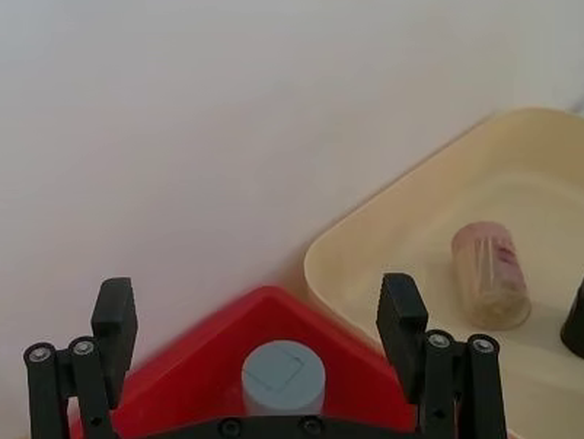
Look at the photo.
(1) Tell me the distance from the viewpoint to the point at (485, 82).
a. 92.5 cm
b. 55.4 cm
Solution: b.
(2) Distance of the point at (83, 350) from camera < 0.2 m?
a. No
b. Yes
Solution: b.
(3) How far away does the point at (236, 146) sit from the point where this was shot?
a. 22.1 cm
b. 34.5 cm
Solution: b.
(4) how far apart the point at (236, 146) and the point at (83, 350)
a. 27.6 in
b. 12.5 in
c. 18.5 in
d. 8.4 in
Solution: d.
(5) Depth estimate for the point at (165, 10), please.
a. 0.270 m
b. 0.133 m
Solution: a.
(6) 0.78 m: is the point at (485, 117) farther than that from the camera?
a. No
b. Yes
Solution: a.
